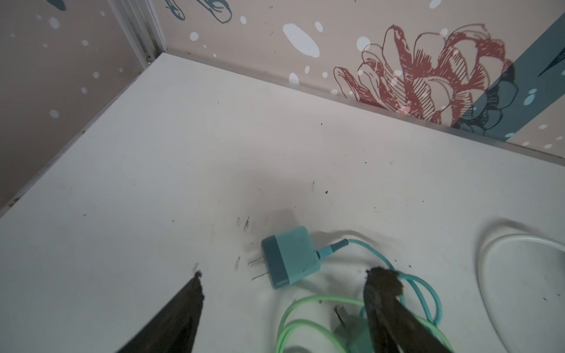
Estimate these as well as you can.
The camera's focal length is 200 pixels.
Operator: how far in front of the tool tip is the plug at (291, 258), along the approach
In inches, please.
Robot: Approx. 2.6 inches.
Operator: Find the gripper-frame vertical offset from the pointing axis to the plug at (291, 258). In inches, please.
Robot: 2.2 inches down.
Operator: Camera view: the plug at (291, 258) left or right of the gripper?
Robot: right
